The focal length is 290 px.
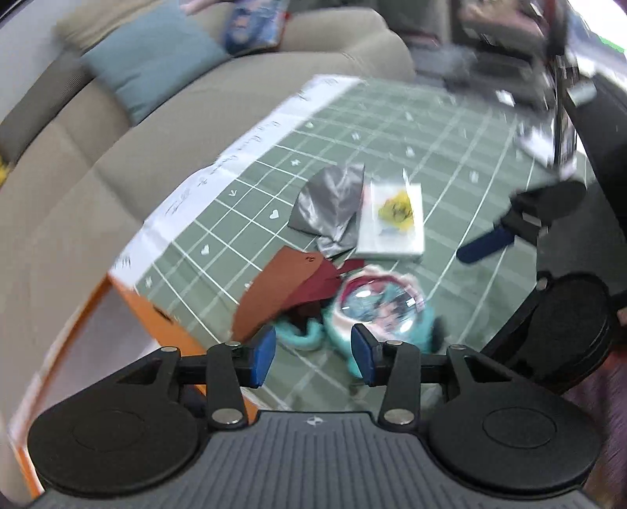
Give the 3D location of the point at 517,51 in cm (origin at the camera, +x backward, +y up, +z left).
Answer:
(-98.7, 114.2, -110.8)

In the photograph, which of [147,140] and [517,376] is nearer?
[517,376]

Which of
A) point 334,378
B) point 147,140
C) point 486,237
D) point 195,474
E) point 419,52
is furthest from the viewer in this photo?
point 419,52

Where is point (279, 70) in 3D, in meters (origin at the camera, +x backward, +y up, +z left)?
(-0.665, 0.514, 0.092)

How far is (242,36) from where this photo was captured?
0.795 meters

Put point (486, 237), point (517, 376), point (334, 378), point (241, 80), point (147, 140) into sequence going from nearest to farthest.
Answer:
point (517, 376), point (486, 237), point (334, 378), point (147, 140), point (241, 80)

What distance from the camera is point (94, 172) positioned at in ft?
2.263

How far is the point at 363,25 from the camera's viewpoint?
70.5 centimetres

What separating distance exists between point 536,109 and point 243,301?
143.1 centimetres

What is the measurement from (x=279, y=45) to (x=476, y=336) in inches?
41.01

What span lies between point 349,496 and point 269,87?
2.434 feet

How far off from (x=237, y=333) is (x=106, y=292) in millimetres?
138

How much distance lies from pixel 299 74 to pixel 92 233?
61.3cm

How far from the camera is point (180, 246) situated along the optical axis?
38.6 cm

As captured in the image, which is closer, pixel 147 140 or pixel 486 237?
pixel 486 237

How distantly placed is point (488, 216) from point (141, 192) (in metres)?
0.603

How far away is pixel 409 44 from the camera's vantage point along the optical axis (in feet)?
4.990

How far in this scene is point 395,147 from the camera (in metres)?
0.383

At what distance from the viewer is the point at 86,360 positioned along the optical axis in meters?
0.228

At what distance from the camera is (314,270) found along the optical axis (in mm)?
266

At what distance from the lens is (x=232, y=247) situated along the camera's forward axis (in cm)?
35.7

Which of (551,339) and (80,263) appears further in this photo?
(80,263)

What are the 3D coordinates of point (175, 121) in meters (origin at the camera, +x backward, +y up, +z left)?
(-0.634, 0.359, 0.356)
